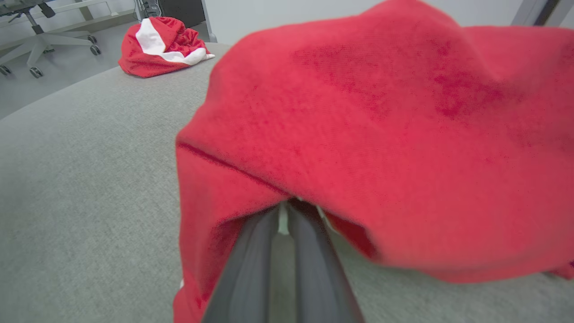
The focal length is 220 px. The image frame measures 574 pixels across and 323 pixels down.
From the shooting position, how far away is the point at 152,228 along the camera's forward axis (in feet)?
0.508

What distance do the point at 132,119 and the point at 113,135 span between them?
2.9 cm

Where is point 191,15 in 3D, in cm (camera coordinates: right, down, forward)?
(-83.3, -128.0, 190.9)

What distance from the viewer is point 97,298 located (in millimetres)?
126

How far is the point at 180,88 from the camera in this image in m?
0.306

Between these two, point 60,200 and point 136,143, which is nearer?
point 60,200

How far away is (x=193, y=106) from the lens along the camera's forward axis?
0.265m

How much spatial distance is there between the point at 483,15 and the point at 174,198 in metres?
0.597

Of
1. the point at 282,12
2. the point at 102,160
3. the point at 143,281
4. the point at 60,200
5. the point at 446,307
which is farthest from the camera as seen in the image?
the point at 282,12

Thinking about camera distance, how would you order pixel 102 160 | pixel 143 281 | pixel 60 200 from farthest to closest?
pixel 102 160, pixel 60 200, pixel 143 281

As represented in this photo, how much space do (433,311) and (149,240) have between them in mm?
177

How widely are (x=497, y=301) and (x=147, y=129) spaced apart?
0.312 meters

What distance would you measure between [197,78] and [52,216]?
0.781 feet

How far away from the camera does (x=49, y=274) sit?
0.139 metres

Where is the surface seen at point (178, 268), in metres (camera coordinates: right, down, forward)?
(-0.067, 0.068, 0.135)

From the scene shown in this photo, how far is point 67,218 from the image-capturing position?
0.168 metres

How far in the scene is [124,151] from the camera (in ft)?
0.704

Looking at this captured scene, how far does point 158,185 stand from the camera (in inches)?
7.10

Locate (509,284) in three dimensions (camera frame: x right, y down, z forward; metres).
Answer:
(0.125, 0.070, 0.114)

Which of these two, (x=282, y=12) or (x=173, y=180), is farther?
(x=282, y=12)

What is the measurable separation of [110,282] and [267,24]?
800 millimetres

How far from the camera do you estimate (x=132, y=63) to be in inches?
13.38

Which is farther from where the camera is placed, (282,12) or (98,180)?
(282,12)
